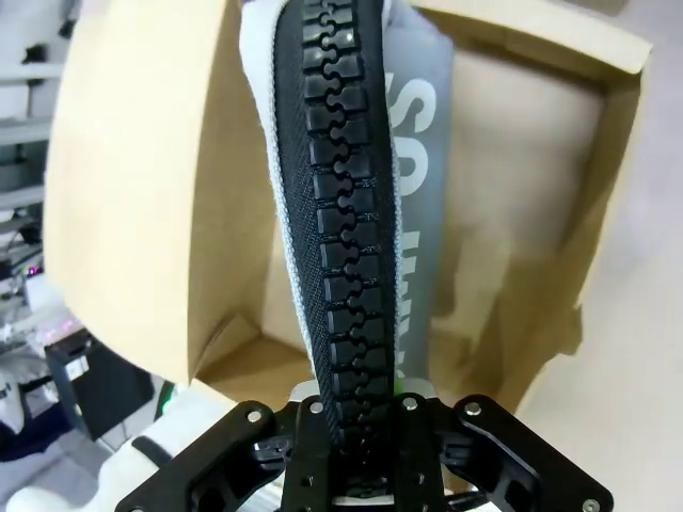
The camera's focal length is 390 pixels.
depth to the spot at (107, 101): 20 cm
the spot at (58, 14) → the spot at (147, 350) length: 238 cm
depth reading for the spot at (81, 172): 23 cm
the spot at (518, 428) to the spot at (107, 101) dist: 27 cm
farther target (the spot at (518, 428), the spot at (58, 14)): The spot at (58, 14)
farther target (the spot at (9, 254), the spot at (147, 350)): The spot at (9, 254)
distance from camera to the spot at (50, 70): 116 cm
